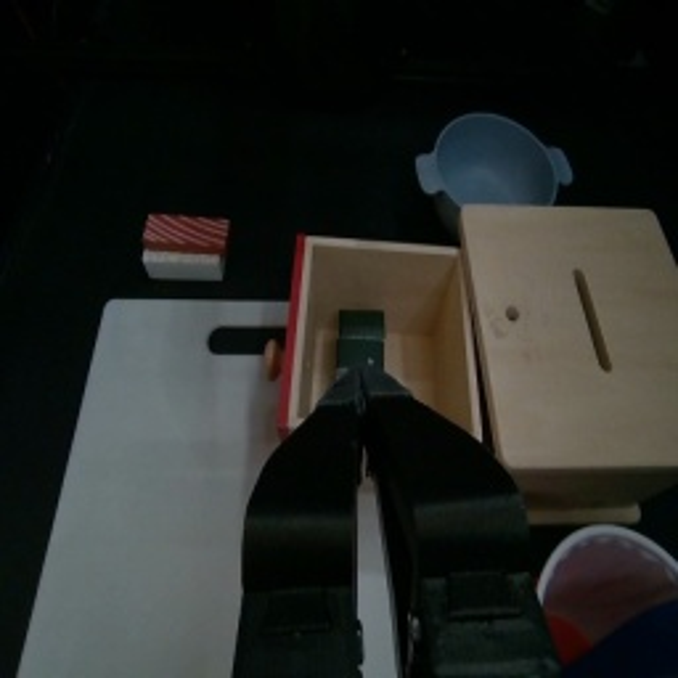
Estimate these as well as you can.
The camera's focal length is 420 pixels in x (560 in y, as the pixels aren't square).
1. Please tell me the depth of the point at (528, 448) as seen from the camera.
9.3 inches
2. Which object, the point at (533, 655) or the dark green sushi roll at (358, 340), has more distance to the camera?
The dark green sushi roll at (358, 340)
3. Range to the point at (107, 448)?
12.9 inches
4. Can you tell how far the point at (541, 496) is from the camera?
11.1 inches
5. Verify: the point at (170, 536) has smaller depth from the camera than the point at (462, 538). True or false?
False
